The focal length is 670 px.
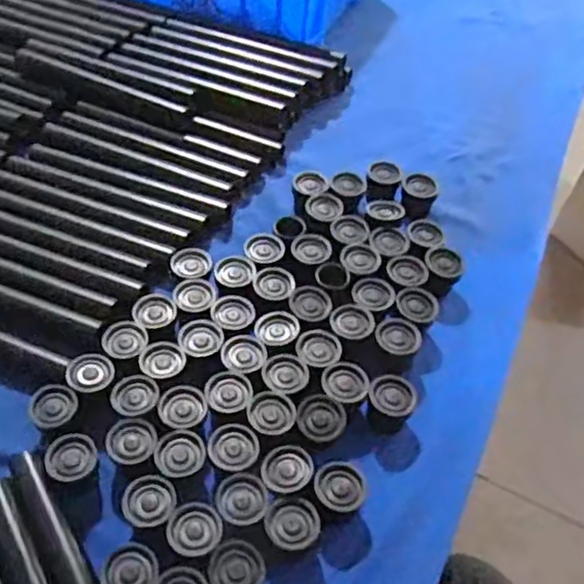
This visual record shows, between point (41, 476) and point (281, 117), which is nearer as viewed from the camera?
point (41, 476)

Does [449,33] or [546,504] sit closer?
[449,33]

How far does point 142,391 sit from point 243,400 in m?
0.075

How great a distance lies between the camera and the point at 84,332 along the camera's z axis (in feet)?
1.722

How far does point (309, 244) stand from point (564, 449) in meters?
0.872

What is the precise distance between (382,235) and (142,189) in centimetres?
23.4

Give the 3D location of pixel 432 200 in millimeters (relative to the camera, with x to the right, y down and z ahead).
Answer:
(134, -88, 660)

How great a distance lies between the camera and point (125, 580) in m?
0.402

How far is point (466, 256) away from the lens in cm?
64.0

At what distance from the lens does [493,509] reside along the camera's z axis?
1.190 m

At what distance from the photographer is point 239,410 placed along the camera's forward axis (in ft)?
1.599

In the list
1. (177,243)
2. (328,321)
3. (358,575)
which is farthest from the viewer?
(177,243)

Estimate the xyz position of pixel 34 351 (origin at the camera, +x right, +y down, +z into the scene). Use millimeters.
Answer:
(-204, 47, 516)

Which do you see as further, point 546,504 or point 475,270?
point 546,504

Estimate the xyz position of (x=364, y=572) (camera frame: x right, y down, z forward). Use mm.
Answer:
(48, 188, 449)

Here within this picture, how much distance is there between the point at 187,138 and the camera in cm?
70.0

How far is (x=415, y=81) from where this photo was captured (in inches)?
32.61

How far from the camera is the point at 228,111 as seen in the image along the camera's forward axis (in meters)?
0.711

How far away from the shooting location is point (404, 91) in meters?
0.812

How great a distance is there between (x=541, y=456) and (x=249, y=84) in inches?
34.94

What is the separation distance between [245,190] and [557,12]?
0.530 metres

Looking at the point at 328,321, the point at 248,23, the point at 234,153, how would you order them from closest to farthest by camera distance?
the point at 328,321, the point at 234,153, the point at 248,23

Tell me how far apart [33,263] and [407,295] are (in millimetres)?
324
